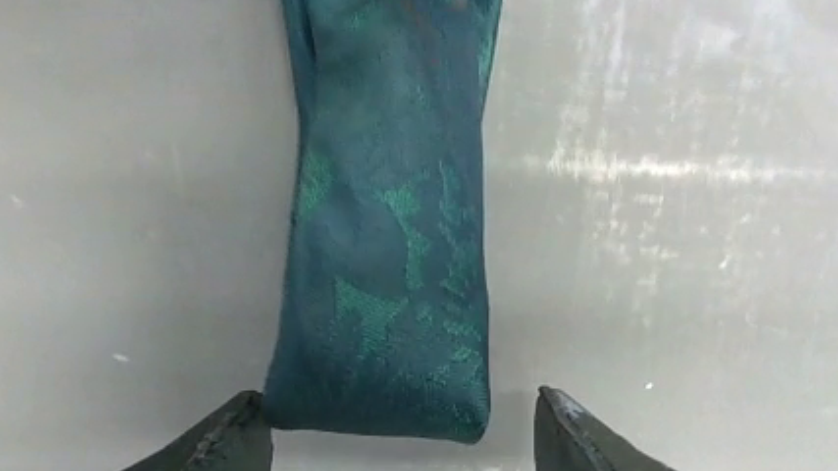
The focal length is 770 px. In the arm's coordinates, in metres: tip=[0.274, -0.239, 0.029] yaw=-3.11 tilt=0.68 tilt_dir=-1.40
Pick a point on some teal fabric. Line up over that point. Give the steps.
Teal fabric: at (381, 344)
Spot straight below the gripper: (399, 409)
Offset right in the image ≈ -0.001 m
Offset up in the image ≈ 0.018 m
Image right, in the arm's axes = (cos(yaw), sin(yaw)) = (cos(-3.11), sin(-3.11)) = (-1.000, -0.032)
Image up, in the arm's axes = (-sin(yaw), cos(yaw)) = (0.032, -1.000)
Move = offset right × image right + offset up × image up = -0.001 × (-1.000, -0.032) + 0.018 × (0.032, -1.000) = (0.002, -0.018) m
Goal = tip + move = (0.274, -0.239) + (0.002, -0.018) = (0.276, -0.257) m
Distance to move = √(0.002² + (-0.018)²) = 0.018 m
Lined up before the move (within 0.02 m)? 0.018 < 0.02, so yes
